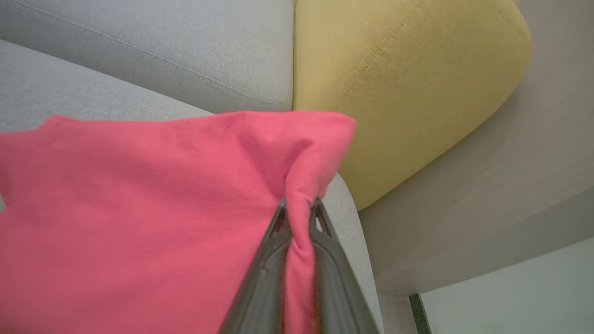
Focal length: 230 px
Distance of the surface at (317, 236) relative to the surface at (479, 212), in meters? Answer in JSON. -> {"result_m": 0.499}
I'm checking: the surface at (62, 135) further than 0.09 m from the camera? Answer in JSON. -> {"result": true}
Does the surface at (317, 236) lie farther from the camera than the surface at (277, 38)? Answer in JSON. -> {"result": false}
Camera-to-surface at (526, 174) range, in meters? Answer in JSON. -> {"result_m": 0.383}
